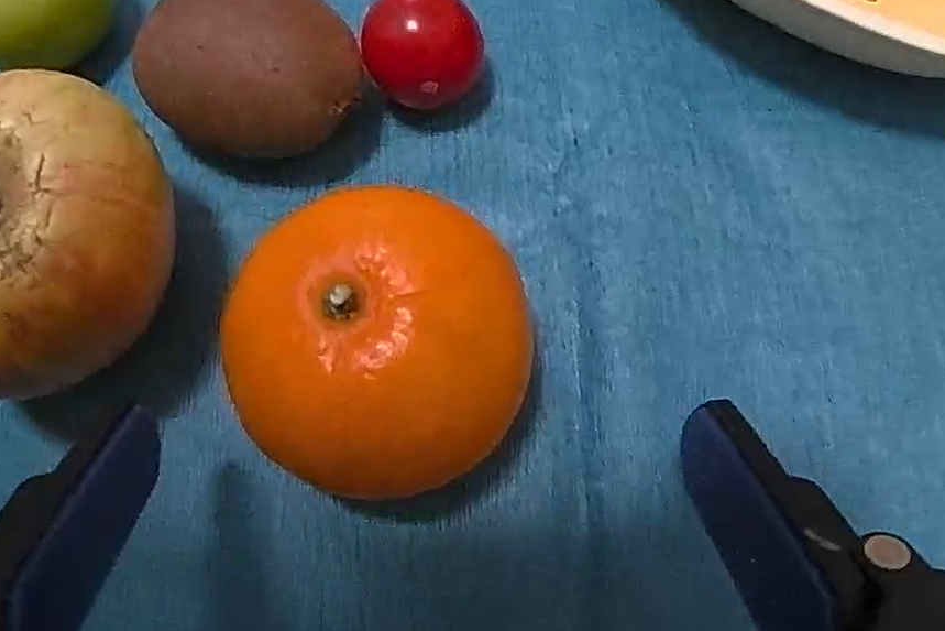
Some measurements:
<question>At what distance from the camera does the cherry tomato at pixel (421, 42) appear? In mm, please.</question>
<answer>151 mm</answer>
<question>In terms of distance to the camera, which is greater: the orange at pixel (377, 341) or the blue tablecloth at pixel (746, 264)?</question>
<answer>The blue tablecloth</answer>
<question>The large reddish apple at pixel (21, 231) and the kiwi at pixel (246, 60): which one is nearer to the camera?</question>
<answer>The large reddish apple</answer>
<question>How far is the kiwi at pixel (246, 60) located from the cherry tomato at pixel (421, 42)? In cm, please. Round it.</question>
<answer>4 cm</answer>
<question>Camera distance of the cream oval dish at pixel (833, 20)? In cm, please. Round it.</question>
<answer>13 cm</answer>
